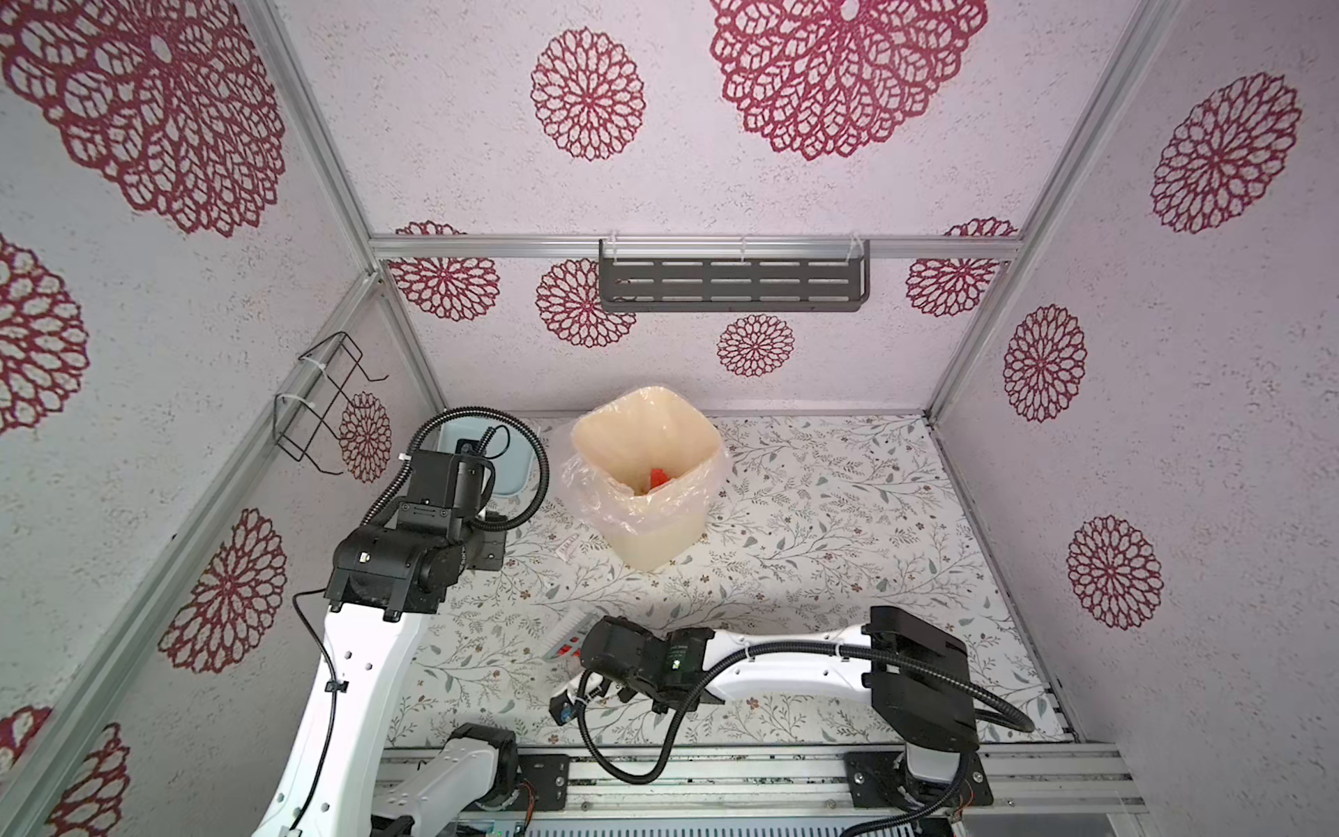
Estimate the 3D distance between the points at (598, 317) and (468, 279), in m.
0.258
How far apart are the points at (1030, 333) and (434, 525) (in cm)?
106.2
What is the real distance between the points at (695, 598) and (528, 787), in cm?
39.0
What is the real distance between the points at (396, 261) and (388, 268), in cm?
2.1
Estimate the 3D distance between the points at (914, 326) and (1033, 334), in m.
0.218
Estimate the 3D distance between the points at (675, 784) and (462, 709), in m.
0.353
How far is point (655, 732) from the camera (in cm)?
80.7
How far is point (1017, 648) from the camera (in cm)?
89.4
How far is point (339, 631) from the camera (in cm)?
39.8
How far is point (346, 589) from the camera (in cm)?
40.8
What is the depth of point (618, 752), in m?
0.791
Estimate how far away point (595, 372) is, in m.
1.176
